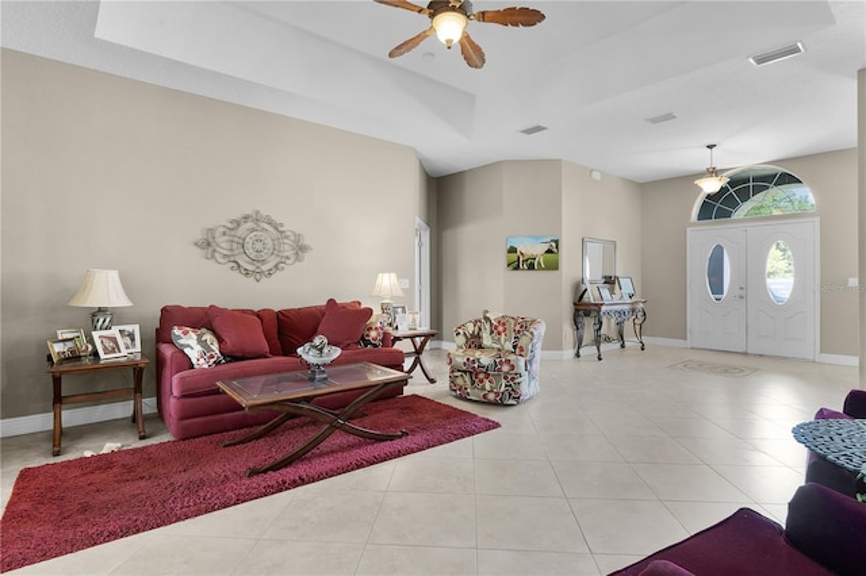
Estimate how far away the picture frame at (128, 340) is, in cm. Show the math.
Edges: (129, 324), (129, 354)
True size ≈ 25.4 cm
Size in pixels = 354 - 324 = 30 px
Focal length ≈ 430 px
Distance from the camera = focal length * true size / size in pixels = 430 * 25.4 / 30 = 364.1 cm
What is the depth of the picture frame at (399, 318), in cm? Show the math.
Edges: (399, 304), (401, 331)
True size ≈ 33.1 cm
Size in pixels = sqrt((401 - 399)^2 + (331 - 304)^2) = 27 px
Distance from the camera = focal length * true size / size in pixels = 430 * 33.1 / 27 = 527.1 cm
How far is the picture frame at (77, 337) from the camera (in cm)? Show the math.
Edges: (56, 329), (89, 351)
True size ≈ 31.4 cm
Size in pixels = sqrt((89 - 56)^2 + (351 - 329)^2) = 40 px
Distance from the camera = focal length * true size / size in pixels = 430 * 31.4 / 40 = 337.6 cm
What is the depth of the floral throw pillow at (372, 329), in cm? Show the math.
Edges: (373, 315), (373, 348)
True size ≈ 35.0 cm
Size in pixels = 348 - 315 = 33 px
Distance from the camera = focal length * true size / size in pixels = 430 * 35.0 / 33 = 456.1 cm
